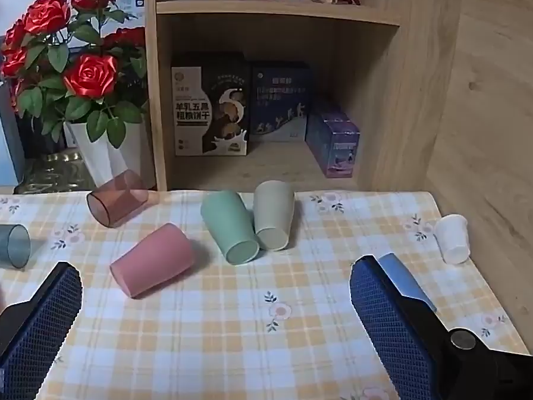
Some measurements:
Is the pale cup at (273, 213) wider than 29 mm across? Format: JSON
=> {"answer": true}
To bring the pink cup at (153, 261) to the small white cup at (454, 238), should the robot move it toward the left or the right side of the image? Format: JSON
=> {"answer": "right"}
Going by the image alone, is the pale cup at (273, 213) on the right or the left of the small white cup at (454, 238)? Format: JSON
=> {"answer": "left"}
